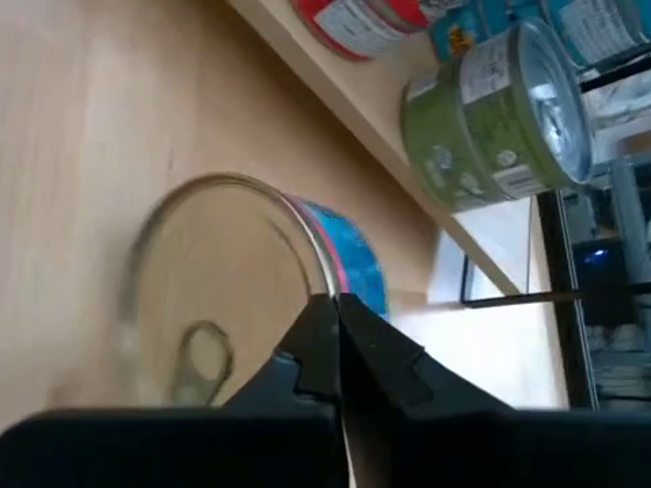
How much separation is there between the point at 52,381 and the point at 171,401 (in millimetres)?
39

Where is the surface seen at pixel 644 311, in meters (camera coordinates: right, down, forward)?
(1.808, 0.383, 2.638)

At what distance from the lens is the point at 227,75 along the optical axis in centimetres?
21.3

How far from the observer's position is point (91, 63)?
0.164 metres

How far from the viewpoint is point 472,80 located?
0.687 ft

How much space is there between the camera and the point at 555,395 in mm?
430

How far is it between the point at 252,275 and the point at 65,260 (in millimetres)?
74

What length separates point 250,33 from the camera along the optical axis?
0.756 ft

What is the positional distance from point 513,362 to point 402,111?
0.250 metres

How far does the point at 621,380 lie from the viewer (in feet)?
9.906

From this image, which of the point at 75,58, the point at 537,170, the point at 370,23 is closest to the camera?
the point at 75,58

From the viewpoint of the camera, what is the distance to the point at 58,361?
0.136m

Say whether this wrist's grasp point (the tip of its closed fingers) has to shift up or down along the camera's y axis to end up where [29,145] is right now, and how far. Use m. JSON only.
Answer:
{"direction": "up", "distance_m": 0.052}

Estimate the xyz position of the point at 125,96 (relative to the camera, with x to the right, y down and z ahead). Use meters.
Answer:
(-0.081, -0.060, 0.171)

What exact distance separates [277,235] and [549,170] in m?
0.151

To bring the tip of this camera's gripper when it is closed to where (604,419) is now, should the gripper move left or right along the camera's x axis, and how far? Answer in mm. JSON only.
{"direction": "right", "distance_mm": 21}

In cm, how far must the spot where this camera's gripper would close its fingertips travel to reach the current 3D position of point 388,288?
16.9

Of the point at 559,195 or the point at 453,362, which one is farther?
the point at 559,195

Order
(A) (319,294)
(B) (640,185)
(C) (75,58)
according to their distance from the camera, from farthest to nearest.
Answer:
(B) (640,185) > (C) (75,58) > (A) (319,294)

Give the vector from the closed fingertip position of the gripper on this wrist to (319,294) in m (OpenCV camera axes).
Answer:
(-0.003, -0.006, -0.002)

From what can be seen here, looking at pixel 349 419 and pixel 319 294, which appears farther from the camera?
pixel 319 294

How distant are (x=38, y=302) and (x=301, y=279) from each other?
0.091 metres

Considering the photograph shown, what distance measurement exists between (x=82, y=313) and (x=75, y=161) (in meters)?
0.055

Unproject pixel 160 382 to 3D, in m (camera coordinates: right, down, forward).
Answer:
(-0.055, 0.046, 0.140)

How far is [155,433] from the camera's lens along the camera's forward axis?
0.110 feet

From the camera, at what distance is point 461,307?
335 millimetres
